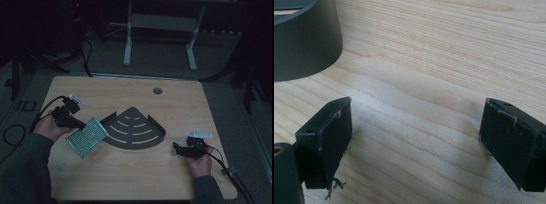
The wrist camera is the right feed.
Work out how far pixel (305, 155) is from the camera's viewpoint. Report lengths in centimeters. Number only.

6.9

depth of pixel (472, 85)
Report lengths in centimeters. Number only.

16.4

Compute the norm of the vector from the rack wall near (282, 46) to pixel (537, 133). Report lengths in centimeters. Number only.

15.9

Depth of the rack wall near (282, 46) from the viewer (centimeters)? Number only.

12.7

